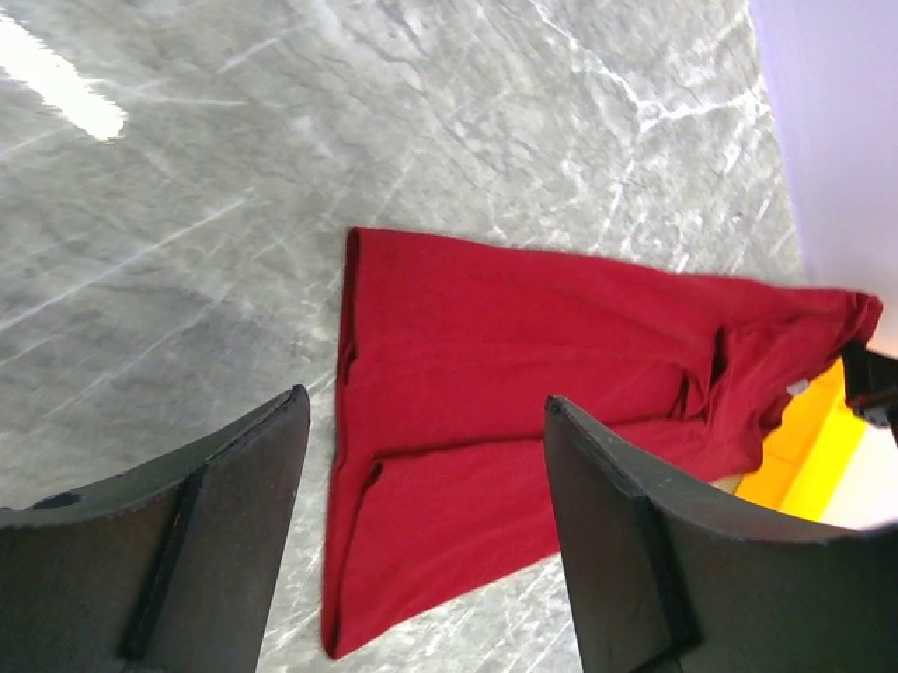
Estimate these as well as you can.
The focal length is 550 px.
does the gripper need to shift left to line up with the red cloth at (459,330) nope
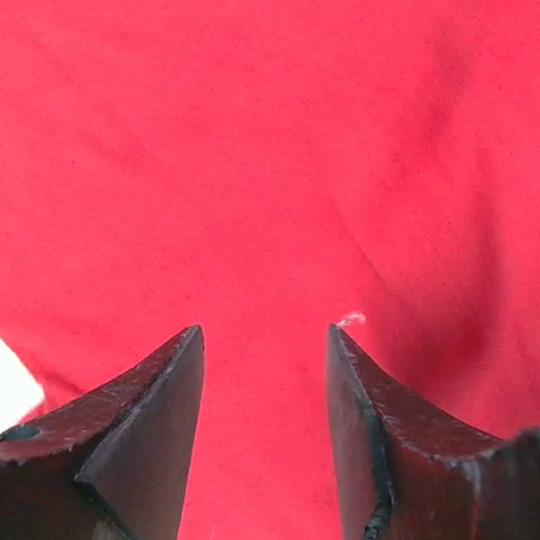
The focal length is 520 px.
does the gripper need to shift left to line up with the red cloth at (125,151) yep
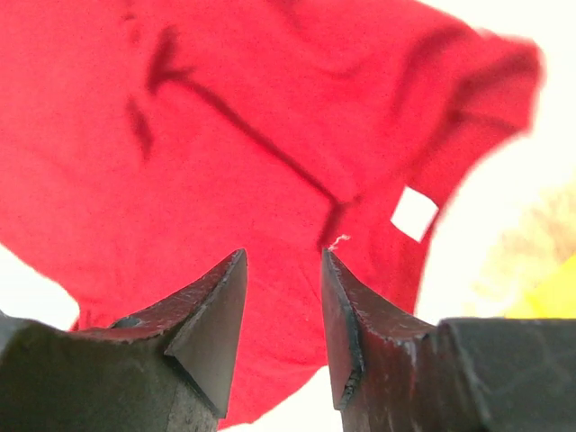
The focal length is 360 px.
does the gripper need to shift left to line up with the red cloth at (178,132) yep
